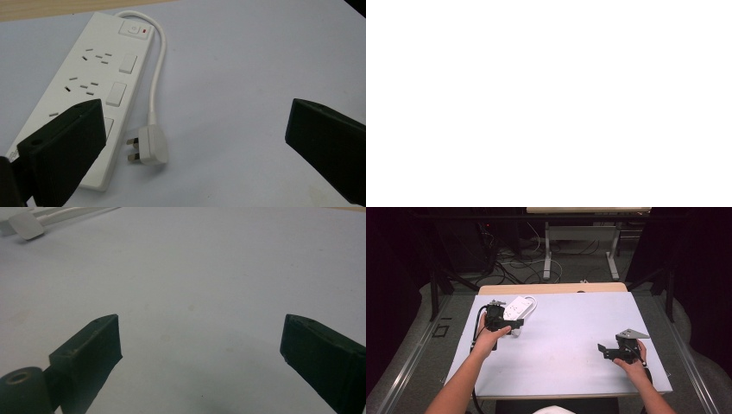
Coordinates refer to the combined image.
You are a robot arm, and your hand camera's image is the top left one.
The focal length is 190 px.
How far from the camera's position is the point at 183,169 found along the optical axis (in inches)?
7.79

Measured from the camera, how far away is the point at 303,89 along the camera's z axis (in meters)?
0.286

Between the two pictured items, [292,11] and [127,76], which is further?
[292,11]

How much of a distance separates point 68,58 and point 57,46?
0.169 feet

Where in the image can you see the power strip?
(81, 99)

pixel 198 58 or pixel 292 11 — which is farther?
pixel 292 11

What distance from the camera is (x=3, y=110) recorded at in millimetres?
195

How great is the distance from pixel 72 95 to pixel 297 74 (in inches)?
12.53

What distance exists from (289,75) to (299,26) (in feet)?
0.466

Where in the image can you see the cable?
(159, 64)

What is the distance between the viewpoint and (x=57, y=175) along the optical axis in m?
0.060

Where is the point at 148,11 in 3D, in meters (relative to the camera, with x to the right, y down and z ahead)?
(-0.057, -0.149, 0.303)

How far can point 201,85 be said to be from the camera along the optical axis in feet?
0.830

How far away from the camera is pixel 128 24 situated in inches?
9.73

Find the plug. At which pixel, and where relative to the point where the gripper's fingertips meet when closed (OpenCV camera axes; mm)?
(149, 144), offset (-40, 35, 59)

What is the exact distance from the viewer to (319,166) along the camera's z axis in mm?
77

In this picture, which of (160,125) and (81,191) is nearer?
(81,191)

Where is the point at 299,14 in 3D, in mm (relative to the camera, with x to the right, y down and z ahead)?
(241, -186, 386)

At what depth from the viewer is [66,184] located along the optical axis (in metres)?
0.064
